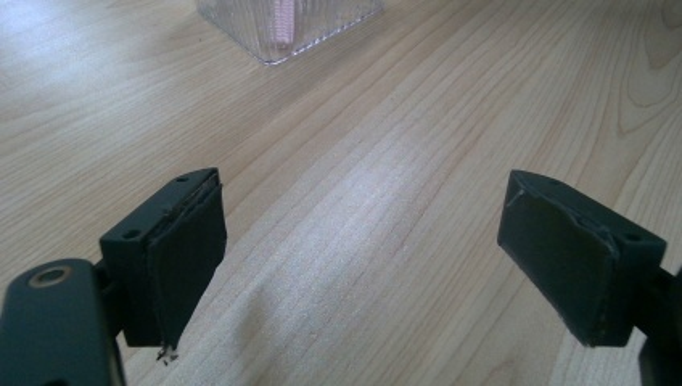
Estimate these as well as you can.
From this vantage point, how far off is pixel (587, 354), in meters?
0.125 meters
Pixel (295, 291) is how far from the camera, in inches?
5.2 inches
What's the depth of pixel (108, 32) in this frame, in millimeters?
208 millimeters
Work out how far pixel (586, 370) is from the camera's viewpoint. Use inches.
4.8 inches
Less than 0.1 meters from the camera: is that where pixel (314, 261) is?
No
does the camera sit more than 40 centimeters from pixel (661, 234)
No
